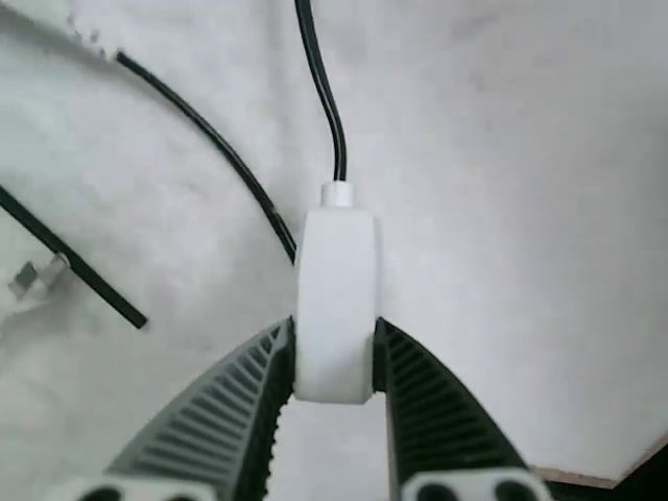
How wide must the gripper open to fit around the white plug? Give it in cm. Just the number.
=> 2
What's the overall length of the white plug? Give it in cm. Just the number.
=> 5
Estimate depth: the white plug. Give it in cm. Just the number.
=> 12
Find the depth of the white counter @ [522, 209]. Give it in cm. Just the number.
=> 16
